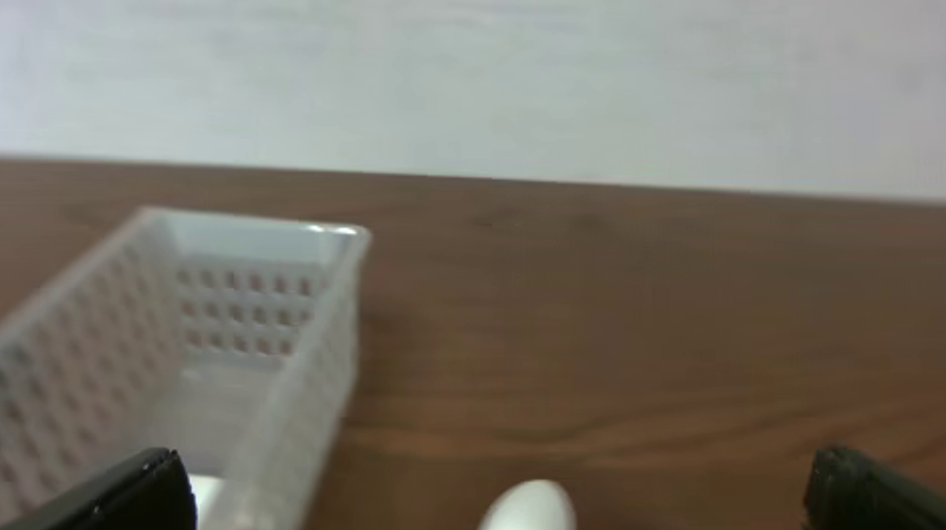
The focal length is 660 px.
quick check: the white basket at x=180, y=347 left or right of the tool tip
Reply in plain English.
Left for the white basket at x=180, y=347.
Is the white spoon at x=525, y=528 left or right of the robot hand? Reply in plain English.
Right.
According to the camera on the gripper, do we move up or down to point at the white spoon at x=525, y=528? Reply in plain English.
Direction: down.
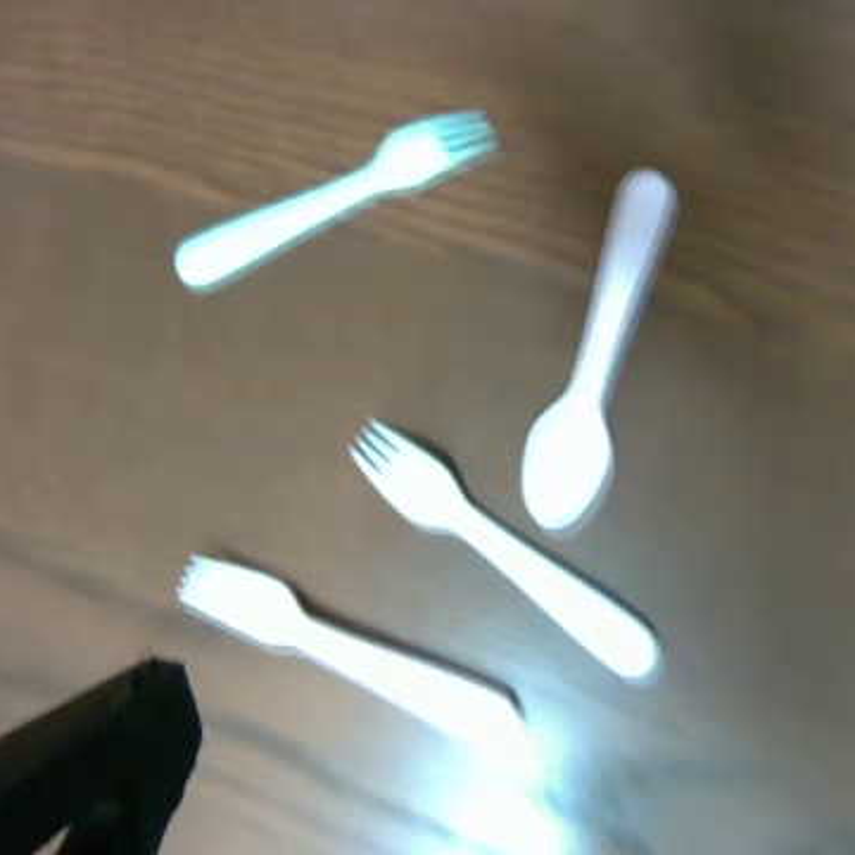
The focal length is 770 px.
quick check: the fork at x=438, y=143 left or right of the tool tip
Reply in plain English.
Left for the fork at x=438, y=143.
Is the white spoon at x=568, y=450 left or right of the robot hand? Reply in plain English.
Right.
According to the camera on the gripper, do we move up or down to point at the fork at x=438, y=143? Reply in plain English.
Direction: up.
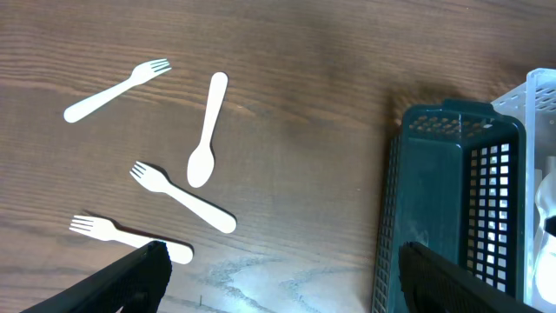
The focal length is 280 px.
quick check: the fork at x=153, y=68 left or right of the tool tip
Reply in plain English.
Left for the fork at x=153, y=68.
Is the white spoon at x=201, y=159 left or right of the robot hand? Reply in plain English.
Left.
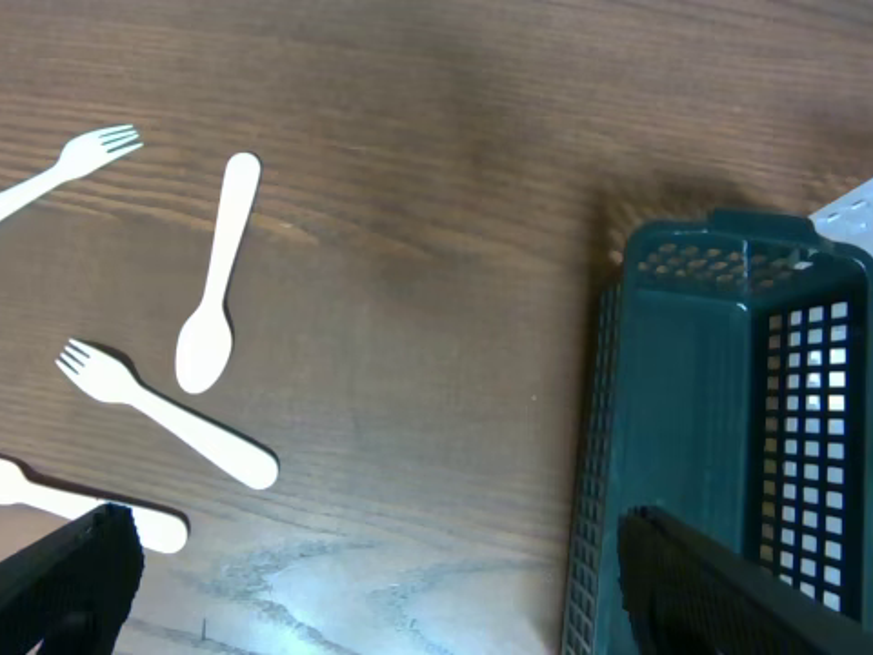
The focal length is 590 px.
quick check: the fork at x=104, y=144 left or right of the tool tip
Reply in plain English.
Left for the fork at x=104, y=144.
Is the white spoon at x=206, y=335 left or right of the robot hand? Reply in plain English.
Left.
